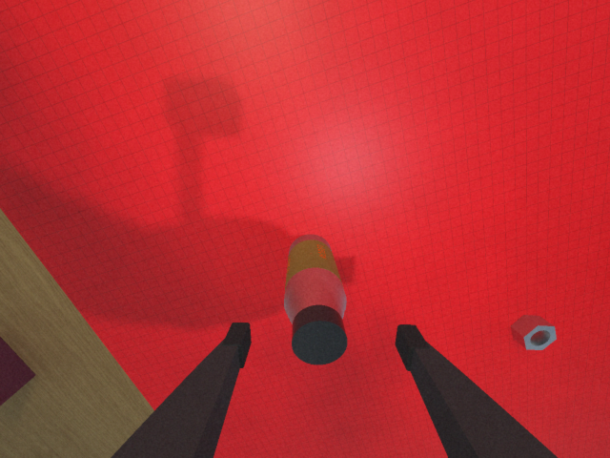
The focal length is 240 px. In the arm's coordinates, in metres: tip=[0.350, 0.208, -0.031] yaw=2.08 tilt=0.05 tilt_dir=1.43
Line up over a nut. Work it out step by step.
Nut: at (531, 326)
Spot straight below the gripper: (318, 301)
Offset right in the image ~ 0.231 m
Offset up in the image ~ -0.074 m
Image right, in the arm's axes = (cos(yaw), sin(yaw)) = (cos(2.08), sin(2.08)) = (-0.487, 0.873)
Image up, in the arm's axes = (-sin(yaw), cos(yaw)) = (-0.873, -0.487)
Move = offset right * image right + offset up * image up = 0.231 * (-0.487, 0.873) + (-0.074) * (-0.873, -0.487) = (-0.048, 0.238) m
Goal = tip + move = (0.350, 0.208) + (-0.048, 0.238) = (0.302, 0.446) m
Length of the move = sqrt((-0.048)**2 + 0.238**2) = 0.243 m
Already lined up (within 0.02 m)? 0.243 >= 0.02, so no
